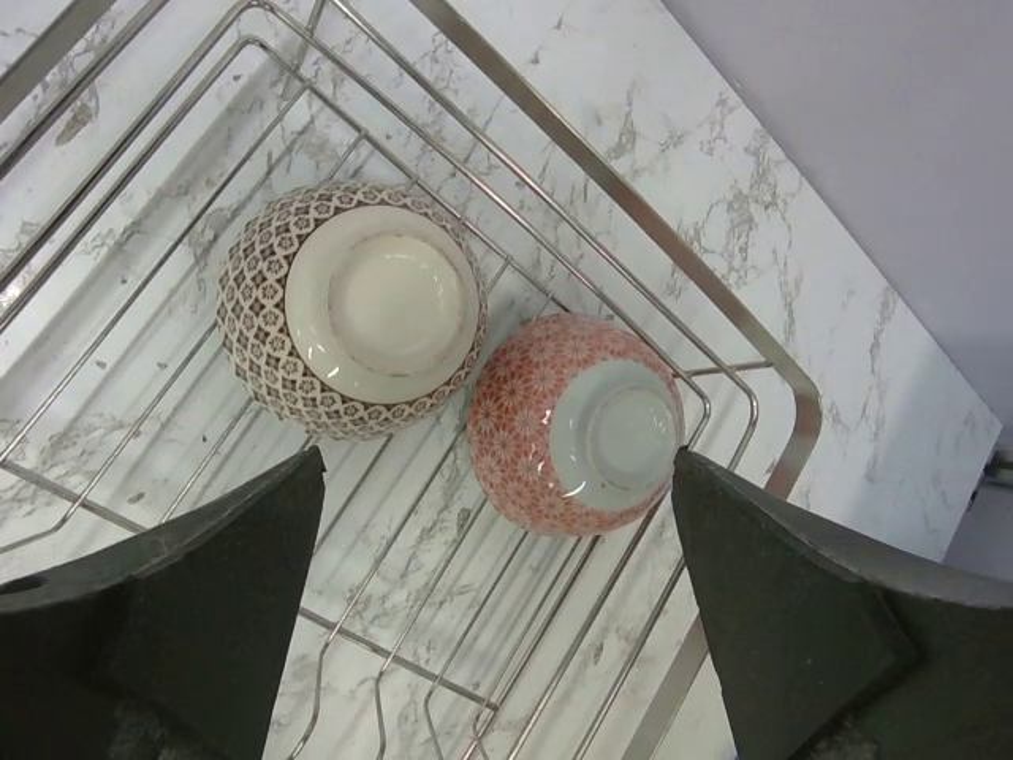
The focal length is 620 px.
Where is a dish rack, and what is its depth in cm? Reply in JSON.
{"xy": [132, 426], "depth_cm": 26.8}
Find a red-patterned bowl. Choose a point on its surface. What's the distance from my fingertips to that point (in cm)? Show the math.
Where the fingertips would meet: at (495, 468), depth: about 14.9 cm
Red-patterned bowl: at (575, 418), depth: about 27.3 cm
Forward = object depth - fingertip depth = 27.3 - 14.9 = 12.4 cm
Right of the fingertips: about 3.3 cm
Down from the fingertips: about -0.4 cm
Distance = sqrt(forward^2 + right^2 + down^2) = sqrt(12.4^2 + 3.3^2 + (-0.4)^2) = 12.8 cm
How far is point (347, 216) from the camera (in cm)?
22.4
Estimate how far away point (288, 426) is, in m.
0.295
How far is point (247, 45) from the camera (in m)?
0.278
